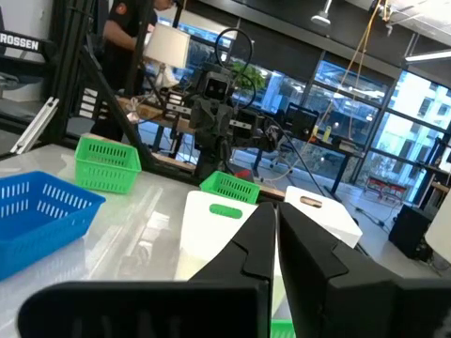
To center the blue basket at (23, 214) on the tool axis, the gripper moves 32.2 cm to the left and 14.6 cm down.
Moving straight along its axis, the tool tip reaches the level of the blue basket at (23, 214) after 26.5 cm.
